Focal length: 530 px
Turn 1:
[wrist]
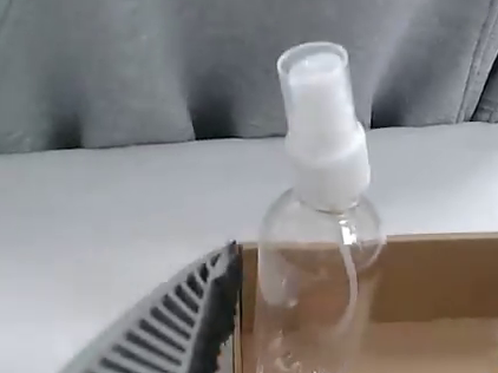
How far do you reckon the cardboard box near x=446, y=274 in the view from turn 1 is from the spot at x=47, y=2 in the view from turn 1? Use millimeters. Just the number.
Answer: 231
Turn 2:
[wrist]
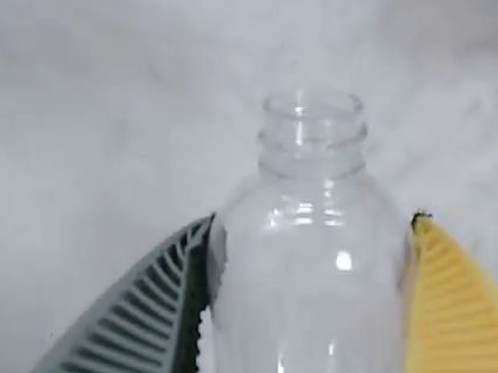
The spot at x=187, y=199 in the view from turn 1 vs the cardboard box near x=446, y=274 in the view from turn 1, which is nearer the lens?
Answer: cardboard box near x=446, y=274 in the view from turn 1
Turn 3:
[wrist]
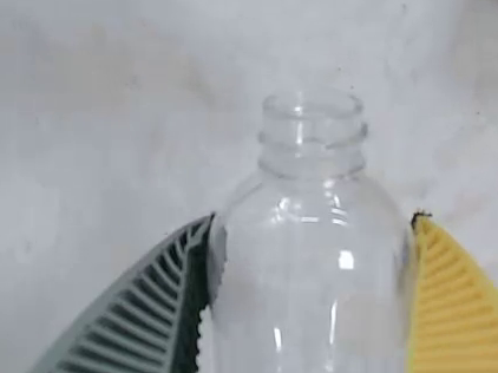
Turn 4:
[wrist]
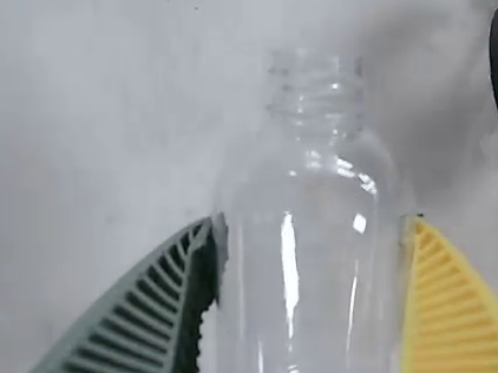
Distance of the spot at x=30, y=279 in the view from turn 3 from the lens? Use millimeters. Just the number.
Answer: 204
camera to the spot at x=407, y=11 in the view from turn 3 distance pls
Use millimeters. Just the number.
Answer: 173
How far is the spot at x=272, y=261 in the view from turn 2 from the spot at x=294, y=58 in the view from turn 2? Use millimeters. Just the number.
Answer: 101
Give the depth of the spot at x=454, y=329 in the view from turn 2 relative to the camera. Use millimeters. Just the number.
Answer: 93
